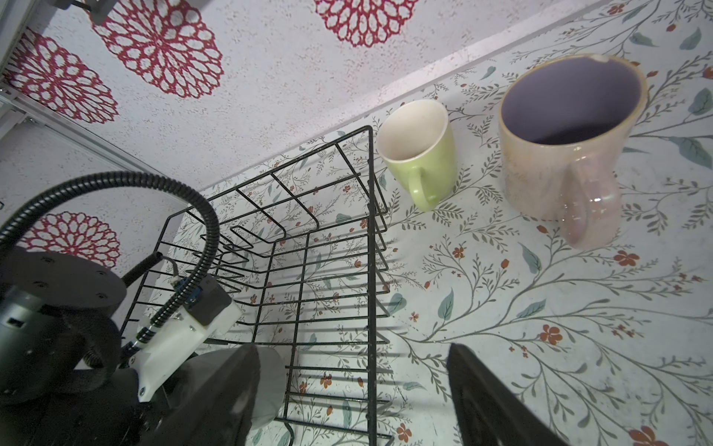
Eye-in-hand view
Prompt: In the direction the gripper is pointing, how far off is the yellow-green cup at (414, 138)? Measure in cm. Number only.
Response: 26.5

Prompt: In the direction the gripper is pointing, how far off is the pink mug at (573, 106)? Measure in cm. Number only.
Response: 19.2

Prompt: In the direction the gripper is pointing, how far off is the dish rack at (300, 265)? Measure in cm. Number only.
Response: 27.3

Prompt: left or right for the dish rack at (300, 265)
Response: left

Prompt: Tell me how to nudge the arm so it's aiming right at the pink mug at (573, 106). Measure in cm. Number only. Positive means right and down.
Response: (20.4, -7.2)

Prompt: If the end effector should aim straight at the yellow-green cup at (414, 138), what in-plane move is needed? Measure in cm. Number only. Count right and down as positive.
Response: (7.5, -3.1)

